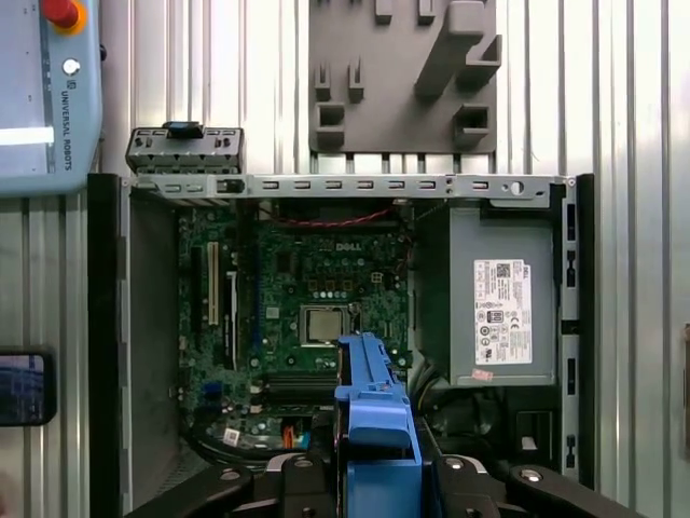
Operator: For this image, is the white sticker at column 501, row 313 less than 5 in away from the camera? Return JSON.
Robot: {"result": false}
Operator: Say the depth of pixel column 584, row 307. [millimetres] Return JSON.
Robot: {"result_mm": 305}
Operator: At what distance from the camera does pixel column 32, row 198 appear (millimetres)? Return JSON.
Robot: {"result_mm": 462}
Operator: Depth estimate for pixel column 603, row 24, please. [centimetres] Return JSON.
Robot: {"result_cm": 47.9}
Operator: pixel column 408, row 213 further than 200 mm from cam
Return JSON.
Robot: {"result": true}
